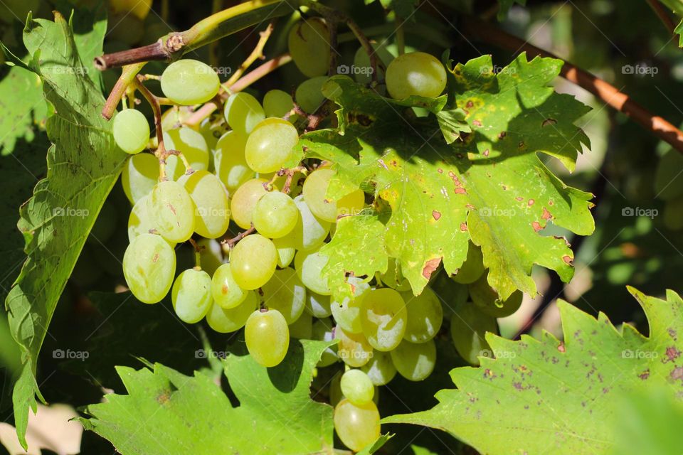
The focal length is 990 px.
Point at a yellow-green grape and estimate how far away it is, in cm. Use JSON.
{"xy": [149, 267], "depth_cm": 32.4}
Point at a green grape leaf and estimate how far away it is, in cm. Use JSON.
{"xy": [59, 195], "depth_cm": 30.6}
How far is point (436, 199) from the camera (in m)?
0.33
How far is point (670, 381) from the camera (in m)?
0.33
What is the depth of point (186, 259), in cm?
38.0
